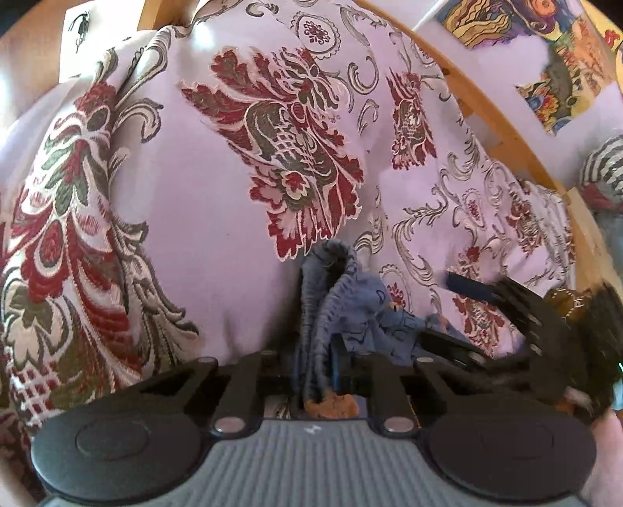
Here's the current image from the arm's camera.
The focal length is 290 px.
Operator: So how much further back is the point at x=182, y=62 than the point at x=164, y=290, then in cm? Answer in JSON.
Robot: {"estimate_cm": 3.9}
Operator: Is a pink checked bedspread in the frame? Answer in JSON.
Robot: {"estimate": false}
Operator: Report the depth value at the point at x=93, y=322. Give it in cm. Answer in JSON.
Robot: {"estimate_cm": 7.4}
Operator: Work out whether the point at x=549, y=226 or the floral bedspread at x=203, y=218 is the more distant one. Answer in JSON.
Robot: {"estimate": "point at x=549, y=226"}
